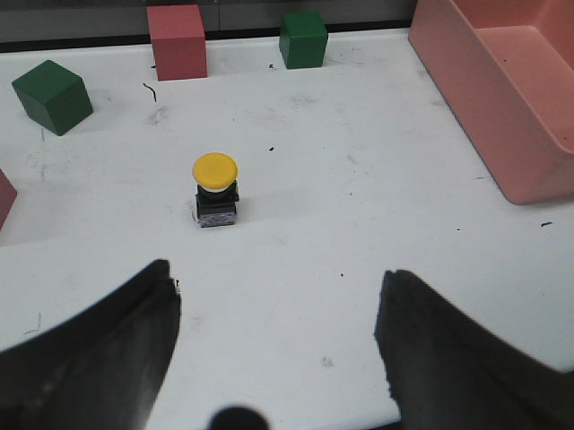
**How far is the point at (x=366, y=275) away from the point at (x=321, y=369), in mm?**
96mm.

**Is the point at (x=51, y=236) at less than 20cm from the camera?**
No.

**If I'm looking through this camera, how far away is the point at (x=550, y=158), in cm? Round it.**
42cm.

